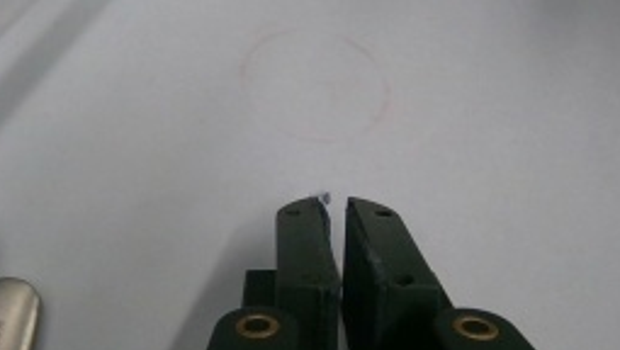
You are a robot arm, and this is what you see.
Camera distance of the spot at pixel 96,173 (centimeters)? Roughly 11.8 cm from the viewpoint.
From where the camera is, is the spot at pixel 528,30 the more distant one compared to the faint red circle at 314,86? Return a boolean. true
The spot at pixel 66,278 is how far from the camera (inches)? It's about 4.1 in away.
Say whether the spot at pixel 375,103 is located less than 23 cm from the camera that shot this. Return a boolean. true
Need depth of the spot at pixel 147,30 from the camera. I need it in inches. The camera is 5.7 in from the spot at pixel 147,30.
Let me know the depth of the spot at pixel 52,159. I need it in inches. It's roughly 4.7 in from the lens.
